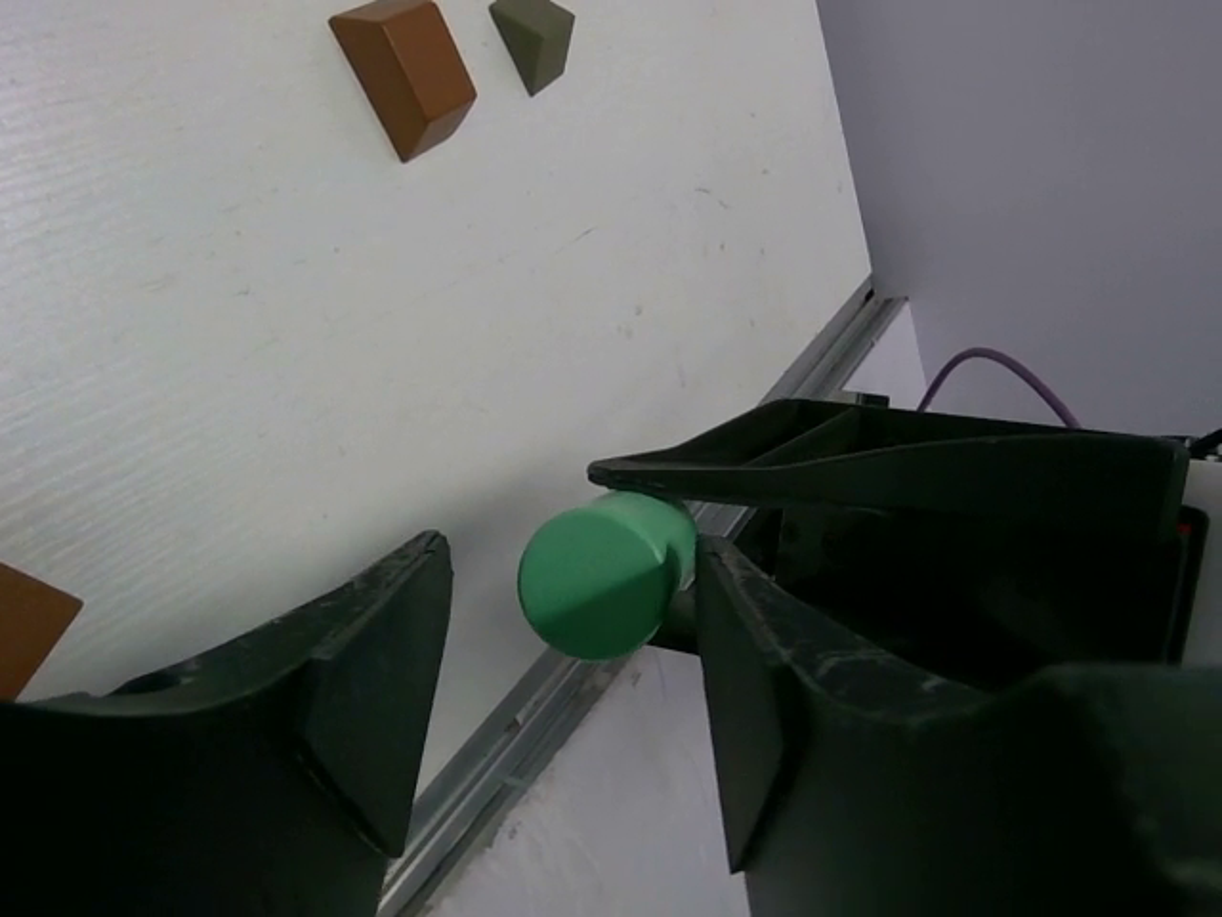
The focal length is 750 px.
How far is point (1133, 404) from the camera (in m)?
0.660
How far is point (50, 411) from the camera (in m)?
0.202
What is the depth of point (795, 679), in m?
0.076
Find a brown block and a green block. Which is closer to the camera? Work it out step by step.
Brown block: pixel (396, 42), depth ≈ 25.6 cm
Green block: pixel (604, 568), depth ≈ 14.2 cm
Comparison: 14.2 < 25.6
Closer to the camera: green block
